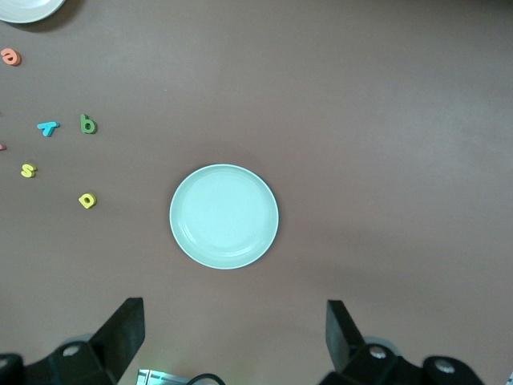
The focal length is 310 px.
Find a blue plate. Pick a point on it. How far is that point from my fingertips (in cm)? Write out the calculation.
Where the fingertips would meet: pixel (238, 306), depth ≈ 16.4 cm
Blue plate: pixel (223, 212), depth ≈ 58.3 cm
Forward = object depth - fingertip depth = 58.3 - 16.4 = 41.9 cm
Right of the fingertips ≈ -5.5 cm
Down from the fingertips ≈ -2.5 cm
Straight-line distance = sqrt(forward^2 + right^2 + down^2) = sqrt(41.9^2 + (-5.5)^2 + (-2.5)^2) = 42.3 cm
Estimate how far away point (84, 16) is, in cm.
52.0
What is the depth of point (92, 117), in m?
0.555
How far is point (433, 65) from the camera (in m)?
0.531
